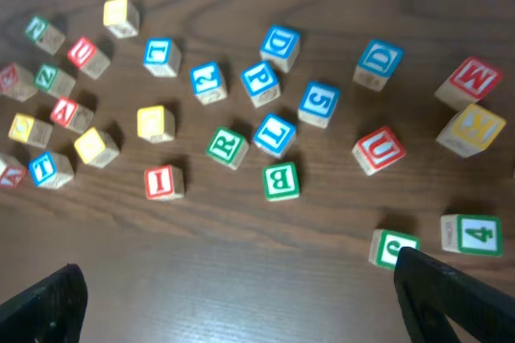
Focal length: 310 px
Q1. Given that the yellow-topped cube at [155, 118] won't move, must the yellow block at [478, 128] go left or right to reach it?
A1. left

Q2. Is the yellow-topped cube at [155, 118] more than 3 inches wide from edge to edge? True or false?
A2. false

